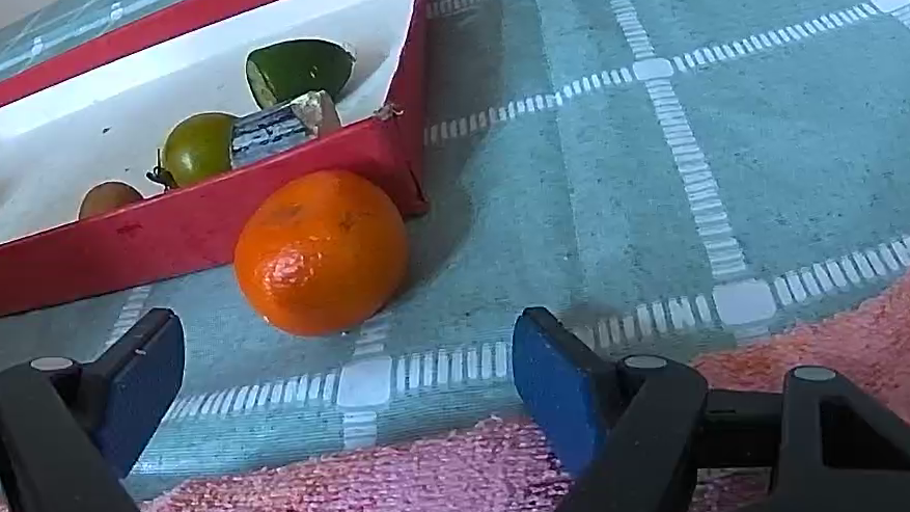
To grasp the stray orange at pixel [325, 250], the gripper must open about 4.4cm.
Measured from the camera, the closer of the stray orange at pixel [325, 250] and the red box is the stray orange.
